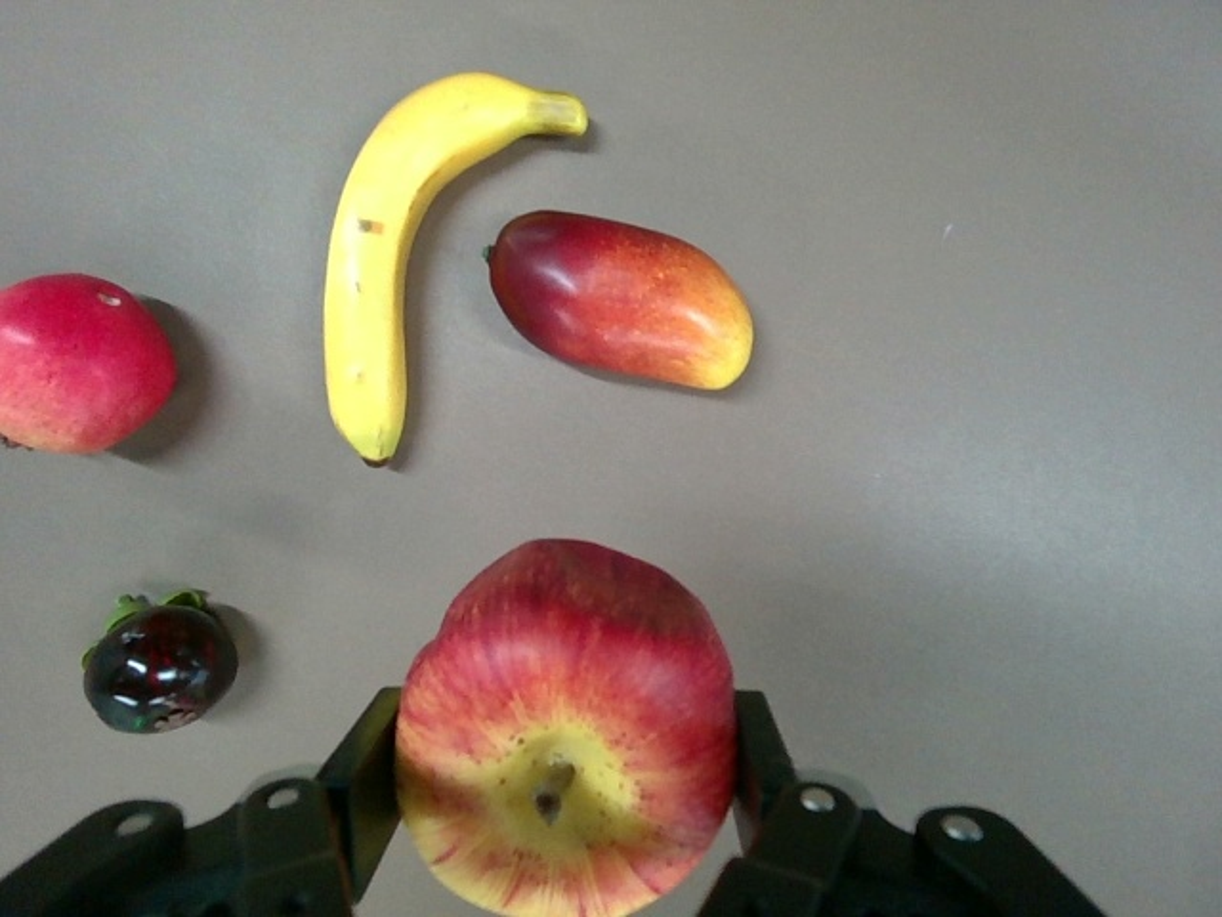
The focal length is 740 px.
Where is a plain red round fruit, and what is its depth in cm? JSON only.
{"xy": [79, 365], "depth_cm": 30.5}
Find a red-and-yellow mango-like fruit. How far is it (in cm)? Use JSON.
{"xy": [623, 300], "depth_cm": 30.5}
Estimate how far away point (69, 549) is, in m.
0.38
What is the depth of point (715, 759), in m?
0.13
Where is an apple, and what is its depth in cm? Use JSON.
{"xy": [562, 736], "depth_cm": 13.1}
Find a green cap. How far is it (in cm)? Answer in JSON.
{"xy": [186, 598], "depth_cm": 37.0}
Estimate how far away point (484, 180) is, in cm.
35.7
